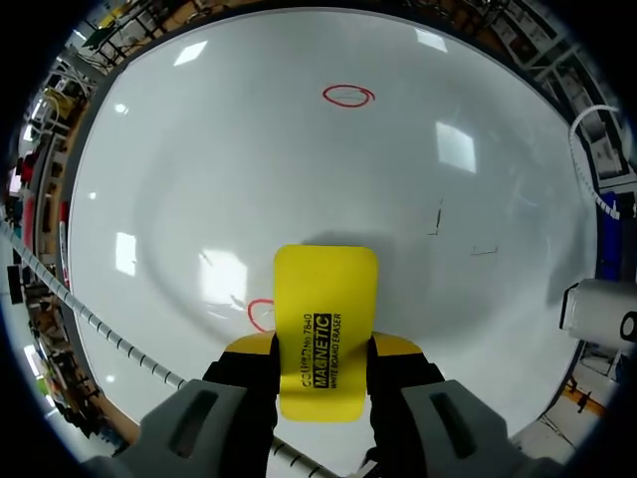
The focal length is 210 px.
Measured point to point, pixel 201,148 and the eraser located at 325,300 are 13.4 centimeters apart.
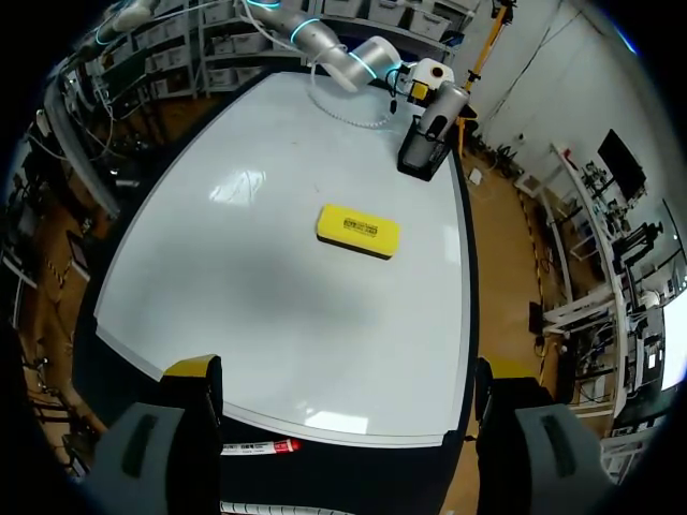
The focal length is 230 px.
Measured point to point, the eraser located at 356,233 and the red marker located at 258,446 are 29.9 centimeters apart.
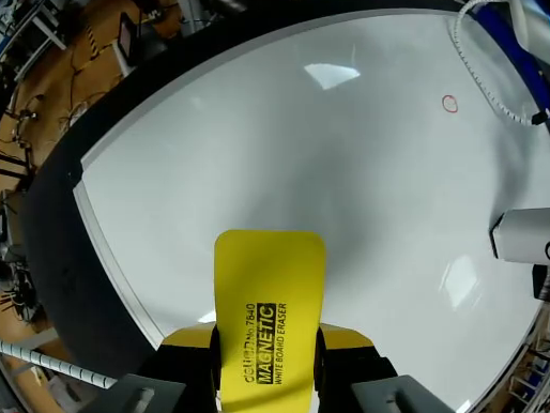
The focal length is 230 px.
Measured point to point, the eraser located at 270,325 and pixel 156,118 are 18.5 centimeters apart.
